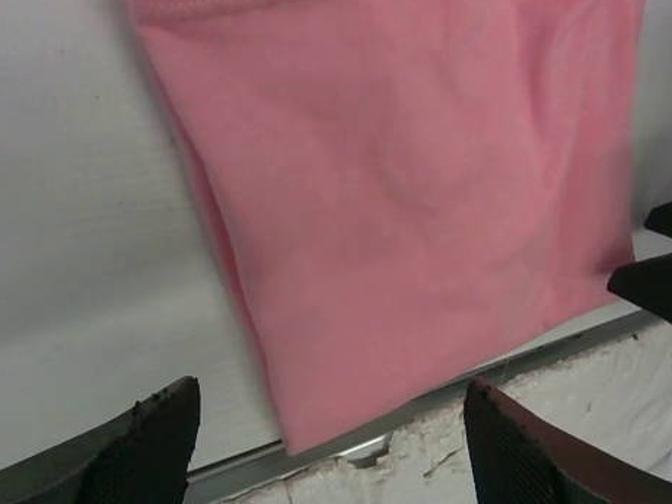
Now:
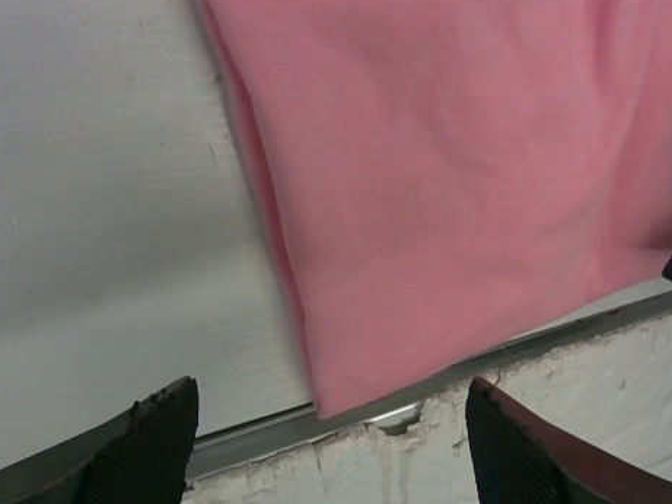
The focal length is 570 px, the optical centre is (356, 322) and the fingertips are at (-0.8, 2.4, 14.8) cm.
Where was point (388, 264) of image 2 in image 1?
[346, 305]
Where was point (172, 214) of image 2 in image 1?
[134, 267]
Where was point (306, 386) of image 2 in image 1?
[273, 424]
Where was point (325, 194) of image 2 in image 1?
[280, 243]
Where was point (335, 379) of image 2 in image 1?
[301, 414]
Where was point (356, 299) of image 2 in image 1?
[316, 339]
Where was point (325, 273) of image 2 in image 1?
[285, 318]
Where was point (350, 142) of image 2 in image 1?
[300, 193]
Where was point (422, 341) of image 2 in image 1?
[383, 376]
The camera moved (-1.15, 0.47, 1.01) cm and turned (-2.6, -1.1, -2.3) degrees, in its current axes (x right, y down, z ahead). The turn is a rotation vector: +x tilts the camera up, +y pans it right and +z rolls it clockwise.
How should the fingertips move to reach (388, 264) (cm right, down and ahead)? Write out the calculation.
In image 1: (346, 305)
Lens distortion: small
Without the rotation = (346, 305) rotated by (2.6, 1.1, 2.3) degrees = (358, 279)
Parallax in x = 358 - 388 = -30 px
Pixels from centre = 358 - 356 = 2 px
Depth = (focal length * move right - pixels from centre * move ahead) / parallax = (570 * (-1.15) - 2 * 1.01) / (-30) = (-655.5 - 2.02) / (-30) = -657.52 / (-30) = 21.9 cm
Right of the camera = (x - centre x) * depth / focal length = (388 - 356) * 21.9 / 570 = 1.2 cm
Down from the camera = (y - centre y) * depth / focal length = (264 - 322) * 21.9 / 570 = -2.2 cm
Offset = (right, down, depth) - fingertips = (1.2, -2.2, 21.9) - (-0.8, 2.4, 14.8) = (2.0, -4.6, 7.1) cm
Between the fingers? no
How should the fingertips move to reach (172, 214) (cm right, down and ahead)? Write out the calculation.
In image 1: (134, 267)
Lens distortion: small
Without the rotation = (134, 267) rotated by (2.6, 1.1, 2.3) degrees = (148, 233)
Parallax in x = 148 - 172 = -24 px
Pixels from centre = 148 - 356 = -208 px
Depth = (focal length * move right - pixels from centre * move ahead) / parallax = (570 * (-1.15) - (-208) * 1.01) / (-24) = (-655.5 - (-210.08)) / (-24) = -445.42 / (-24) = 18.6 cm
Right of the camera = (x - centre x) * depth / focal length = (172 - 356) * 18.6 / 570 = -6.0 cm
Down from the camera = (y - centre y) * depth / focal length = (214 - 322) * 18.6 / 570 = -3.5 cm
Offset = (right, down, depth) - fingertips = (-6.0, -3.5, 18.6) - (-0.8, 2.4, 14.8) = (-5.2, -5.9, 3.8) cm
Between the fingers? no
